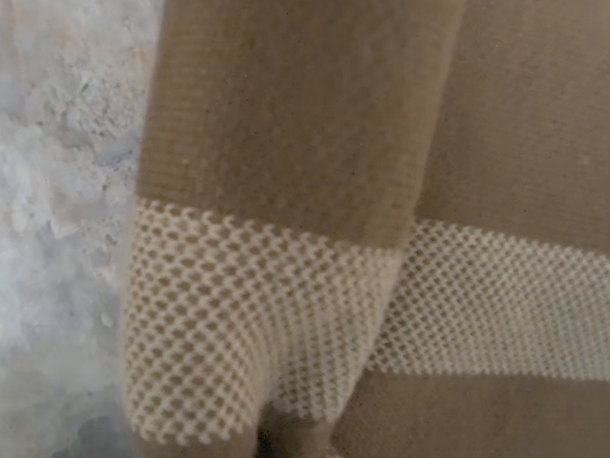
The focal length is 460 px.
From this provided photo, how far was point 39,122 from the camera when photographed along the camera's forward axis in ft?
0.263

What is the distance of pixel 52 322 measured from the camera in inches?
3.39

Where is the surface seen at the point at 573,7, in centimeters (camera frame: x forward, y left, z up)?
(10.0, -5.2, 4.2)

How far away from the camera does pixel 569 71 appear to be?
0.330ft

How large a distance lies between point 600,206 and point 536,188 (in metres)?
0.016

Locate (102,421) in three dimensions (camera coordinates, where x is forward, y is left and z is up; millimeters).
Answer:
(93, 42, -37)

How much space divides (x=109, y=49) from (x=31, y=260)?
4.2 centimetres

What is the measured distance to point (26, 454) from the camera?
3.43 inches

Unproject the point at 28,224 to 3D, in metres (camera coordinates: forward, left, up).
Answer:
(0.082, 0.054, 0.001)

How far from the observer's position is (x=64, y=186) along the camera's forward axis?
0.084m

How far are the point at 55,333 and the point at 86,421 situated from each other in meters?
0.019

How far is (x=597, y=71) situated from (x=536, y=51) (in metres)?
0.016

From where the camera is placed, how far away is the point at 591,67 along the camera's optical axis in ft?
0.338

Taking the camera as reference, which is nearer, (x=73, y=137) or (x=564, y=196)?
(x=73, y=137)

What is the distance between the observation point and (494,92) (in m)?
0.095

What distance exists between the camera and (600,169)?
0.107m

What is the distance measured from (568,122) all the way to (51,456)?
0.121 metres

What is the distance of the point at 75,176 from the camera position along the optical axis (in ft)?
0.278
